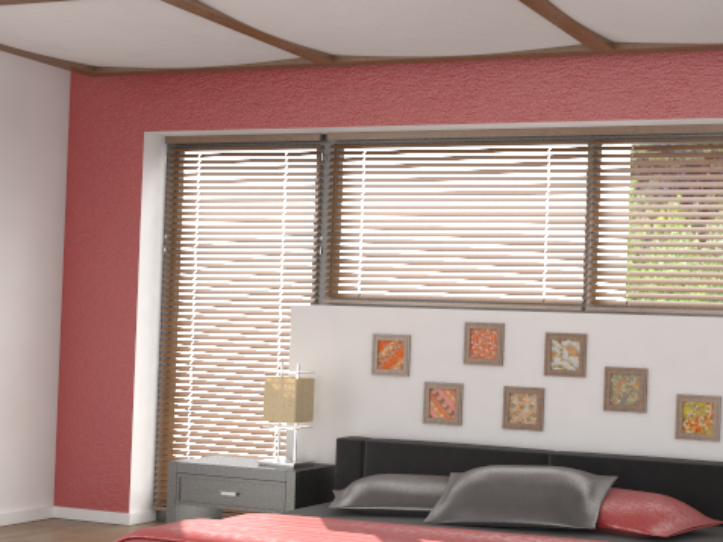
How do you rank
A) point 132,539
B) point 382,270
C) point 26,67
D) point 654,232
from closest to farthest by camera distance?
point 132,539, point 654,232, point 382,270, point 26,67

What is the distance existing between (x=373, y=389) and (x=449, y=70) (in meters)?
1.60

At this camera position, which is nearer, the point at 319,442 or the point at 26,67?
the point at 319,442

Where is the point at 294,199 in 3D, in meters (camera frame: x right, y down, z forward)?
(-0.34, -0.38, 7.16)

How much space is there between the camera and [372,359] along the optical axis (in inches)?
258

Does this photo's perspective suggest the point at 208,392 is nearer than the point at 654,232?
No

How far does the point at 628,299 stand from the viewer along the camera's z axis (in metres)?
6.33

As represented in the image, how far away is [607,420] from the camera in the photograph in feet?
19.7

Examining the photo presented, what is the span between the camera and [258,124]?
278 inches

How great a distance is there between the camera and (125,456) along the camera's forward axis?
289 inches

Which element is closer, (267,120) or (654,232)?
(654,232)

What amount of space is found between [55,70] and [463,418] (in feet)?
9.88

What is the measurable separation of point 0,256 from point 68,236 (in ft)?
1.62

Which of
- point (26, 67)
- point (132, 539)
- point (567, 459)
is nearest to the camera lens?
point (132, 539)

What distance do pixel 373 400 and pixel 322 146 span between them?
4.68 feet

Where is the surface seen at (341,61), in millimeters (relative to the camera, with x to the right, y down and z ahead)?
(-87, -999, 6513)

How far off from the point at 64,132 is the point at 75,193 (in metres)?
0.33

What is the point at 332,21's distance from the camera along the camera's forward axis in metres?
5.54

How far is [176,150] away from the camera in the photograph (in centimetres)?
750

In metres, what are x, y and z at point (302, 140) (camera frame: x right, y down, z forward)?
(-0.30, -0.68, 7.12)

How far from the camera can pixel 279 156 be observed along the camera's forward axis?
7.27 metres

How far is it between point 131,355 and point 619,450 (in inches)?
109

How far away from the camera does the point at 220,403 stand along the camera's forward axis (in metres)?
7.29
